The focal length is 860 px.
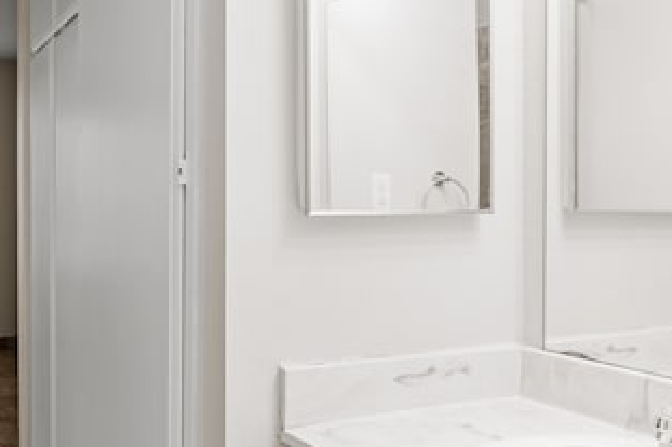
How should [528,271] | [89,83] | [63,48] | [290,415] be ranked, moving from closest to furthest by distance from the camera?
[290,415], [528,271], [89,83], [63,48]

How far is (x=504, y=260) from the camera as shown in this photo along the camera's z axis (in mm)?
1873

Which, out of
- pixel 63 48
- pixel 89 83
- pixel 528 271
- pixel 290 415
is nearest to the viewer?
pixel 290 415

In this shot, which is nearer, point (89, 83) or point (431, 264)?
point (431, 264)

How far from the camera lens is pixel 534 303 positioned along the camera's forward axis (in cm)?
187

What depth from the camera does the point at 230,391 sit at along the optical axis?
1553mm

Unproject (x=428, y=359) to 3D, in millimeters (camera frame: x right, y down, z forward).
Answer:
(188, 275, 1749)

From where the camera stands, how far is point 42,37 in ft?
10.3

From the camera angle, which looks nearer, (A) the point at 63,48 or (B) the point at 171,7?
(B) the point at 171,7

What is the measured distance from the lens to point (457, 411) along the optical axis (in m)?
1.74

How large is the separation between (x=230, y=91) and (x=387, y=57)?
1.10 ft

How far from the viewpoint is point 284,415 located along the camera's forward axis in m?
1.59

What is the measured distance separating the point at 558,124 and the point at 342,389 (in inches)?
28.1

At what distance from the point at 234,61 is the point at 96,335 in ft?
3.37

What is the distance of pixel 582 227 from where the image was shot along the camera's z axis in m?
1.79

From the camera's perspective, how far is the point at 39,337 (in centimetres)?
324

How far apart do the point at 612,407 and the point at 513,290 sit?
0.34m

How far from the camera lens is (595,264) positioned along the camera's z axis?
5.76 feet

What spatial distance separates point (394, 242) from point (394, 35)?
410 mm

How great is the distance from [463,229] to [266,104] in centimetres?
51

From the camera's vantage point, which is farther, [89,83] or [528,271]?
[89,83]

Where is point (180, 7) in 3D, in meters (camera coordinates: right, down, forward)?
(-0.30, -0.42, 1.68)

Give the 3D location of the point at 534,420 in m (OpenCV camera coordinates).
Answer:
(0.38, 0.38, 1.67)
